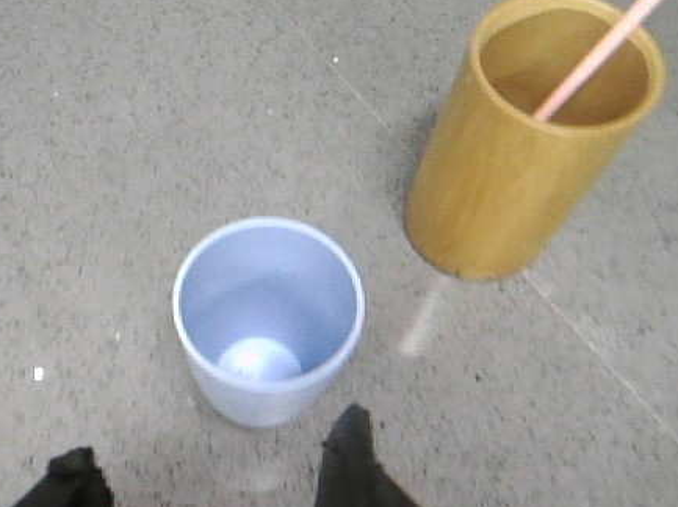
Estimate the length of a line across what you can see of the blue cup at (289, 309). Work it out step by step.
Actual span ≈ 7.8 cm
Edges: (184, 353), (361, 280)
Span in pixels = √((361 - 184)² + (353 - 280)²) = 191 px
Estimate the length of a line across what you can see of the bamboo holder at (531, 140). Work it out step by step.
Actual span ≈ 7.5 cm
Edges: (453, 88), (614, 157)
Span in pixels = √((614 - 453)² + (157 - 88)²) = 175 px
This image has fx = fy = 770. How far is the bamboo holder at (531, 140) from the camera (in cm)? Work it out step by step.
Distance from the camera = focal length × actual span / span in pixels = 770 × 7.5 / 175 = 33.0 cm
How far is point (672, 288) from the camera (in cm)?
43.1
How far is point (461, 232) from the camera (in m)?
0.399
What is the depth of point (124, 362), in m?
0.416
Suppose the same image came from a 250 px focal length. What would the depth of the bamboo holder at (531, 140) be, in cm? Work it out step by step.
Distance from the camera = focal length × actual span / span in pixels = 250 × 7.5 / 175 = 10.7 cm
